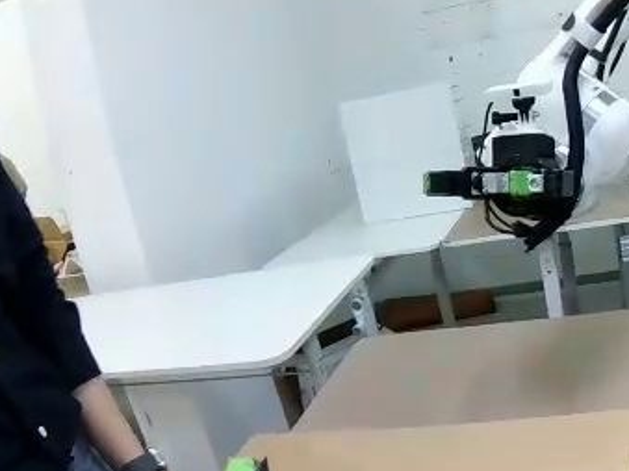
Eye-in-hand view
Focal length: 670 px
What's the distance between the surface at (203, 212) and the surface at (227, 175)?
0.207 m.
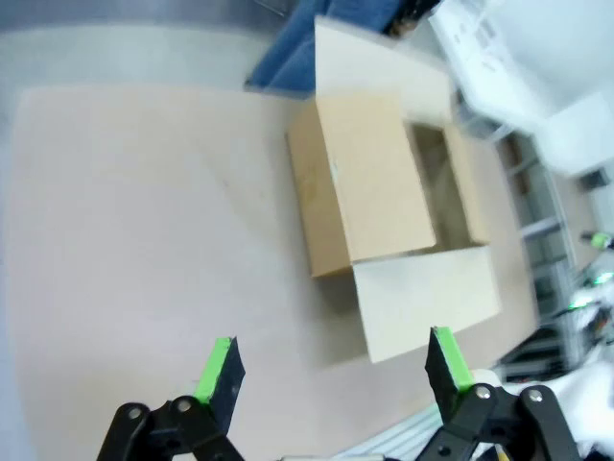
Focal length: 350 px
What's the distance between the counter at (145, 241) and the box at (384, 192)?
0.320 m.
